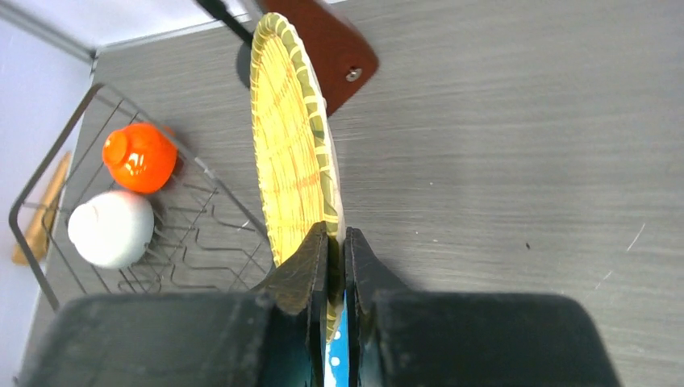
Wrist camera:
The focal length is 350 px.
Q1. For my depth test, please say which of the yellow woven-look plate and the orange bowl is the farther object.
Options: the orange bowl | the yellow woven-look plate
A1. the orange bowl

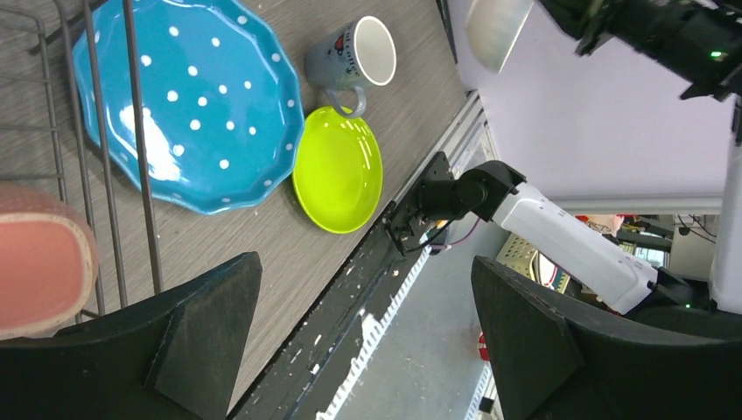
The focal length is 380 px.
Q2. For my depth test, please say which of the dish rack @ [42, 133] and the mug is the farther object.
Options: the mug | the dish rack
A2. the mug

